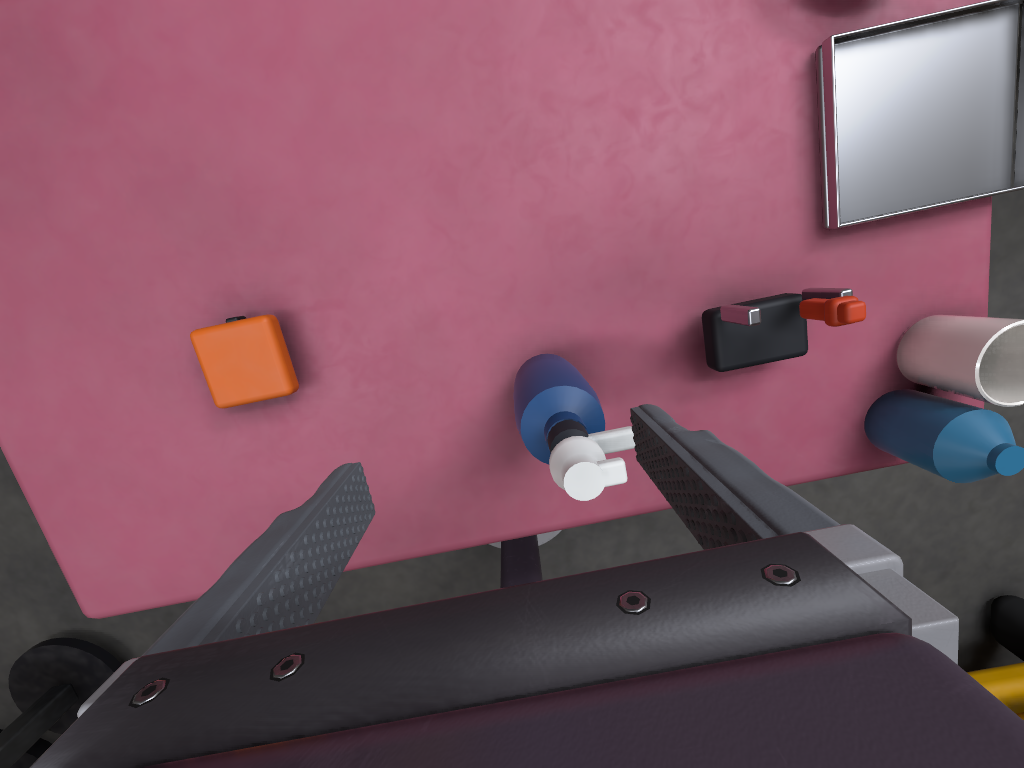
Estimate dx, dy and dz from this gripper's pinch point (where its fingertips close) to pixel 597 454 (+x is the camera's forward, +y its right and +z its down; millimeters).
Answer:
(105, 60, 14)

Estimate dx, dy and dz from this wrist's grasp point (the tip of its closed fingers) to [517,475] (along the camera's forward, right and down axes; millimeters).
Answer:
(369, 12, 82)

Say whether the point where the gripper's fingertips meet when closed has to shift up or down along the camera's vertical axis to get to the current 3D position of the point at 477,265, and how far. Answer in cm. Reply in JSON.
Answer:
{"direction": "up", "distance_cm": 16.4}

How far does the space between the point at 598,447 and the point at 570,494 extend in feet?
0.123

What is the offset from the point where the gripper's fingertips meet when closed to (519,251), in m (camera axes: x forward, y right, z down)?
(0.309, 0.013, -0.179)

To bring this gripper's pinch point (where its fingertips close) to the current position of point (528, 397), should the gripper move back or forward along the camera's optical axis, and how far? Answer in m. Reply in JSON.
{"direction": "forward", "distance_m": 0.197}

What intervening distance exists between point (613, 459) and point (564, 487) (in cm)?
3.5

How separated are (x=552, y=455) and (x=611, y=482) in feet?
0.139

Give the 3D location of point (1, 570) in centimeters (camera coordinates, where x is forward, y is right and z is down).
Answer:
(141.8, -163.0, 59.5)

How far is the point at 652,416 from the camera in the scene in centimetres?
16.2

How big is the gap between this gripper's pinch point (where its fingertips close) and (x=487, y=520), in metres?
0.409

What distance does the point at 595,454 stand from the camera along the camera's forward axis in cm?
28.7

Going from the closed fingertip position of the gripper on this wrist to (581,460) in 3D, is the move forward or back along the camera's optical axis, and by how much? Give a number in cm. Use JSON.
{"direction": "forward", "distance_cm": 9.0}

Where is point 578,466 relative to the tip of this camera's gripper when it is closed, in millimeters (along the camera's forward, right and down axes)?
(88, 46, 18)

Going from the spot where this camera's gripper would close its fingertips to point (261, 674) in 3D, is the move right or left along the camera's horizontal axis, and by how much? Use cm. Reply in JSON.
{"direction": "left", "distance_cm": 3.1}

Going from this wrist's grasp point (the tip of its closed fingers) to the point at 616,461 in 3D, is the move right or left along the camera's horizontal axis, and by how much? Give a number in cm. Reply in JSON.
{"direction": "right", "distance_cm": 6.9}

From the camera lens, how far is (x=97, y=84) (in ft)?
1.473

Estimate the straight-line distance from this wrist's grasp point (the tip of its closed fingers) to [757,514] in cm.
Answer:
10.6

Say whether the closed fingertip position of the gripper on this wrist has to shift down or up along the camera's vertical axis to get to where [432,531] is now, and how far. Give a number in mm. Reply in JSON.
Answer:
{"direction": "down", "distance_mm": 157}

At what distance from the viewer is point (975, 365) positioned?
0.431m
